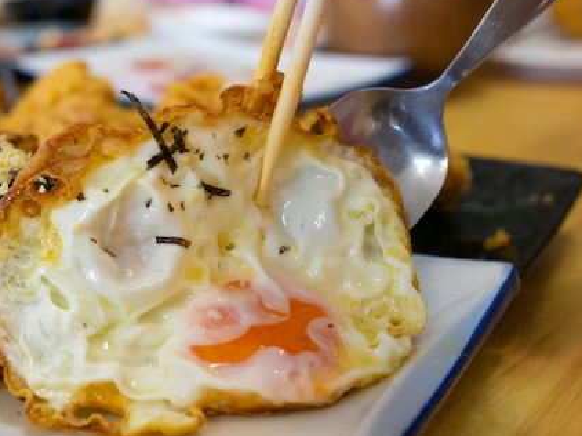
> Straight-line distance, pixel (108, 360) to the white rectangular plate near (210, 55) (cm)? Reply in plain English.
Straight-line distance, pixel (108, 360) to the white rectangular plate near (210, 55): 34.9 cm.
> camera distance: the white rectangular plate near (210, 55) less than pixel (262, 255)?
No
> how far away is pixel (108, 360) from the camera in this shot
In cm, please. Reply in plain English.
Measured from the camera, pixel (108, 360) is 36.1 cm away.
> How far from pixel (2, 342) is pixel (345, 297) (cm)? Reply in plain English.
Going straight from pixel (345, 297) to pixel (2, 342) covers 10.4 cm.
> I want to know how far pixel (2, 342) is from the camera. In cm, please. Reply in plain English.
The picture puts pixel (2, 342) at a depth of 36.0 cm.
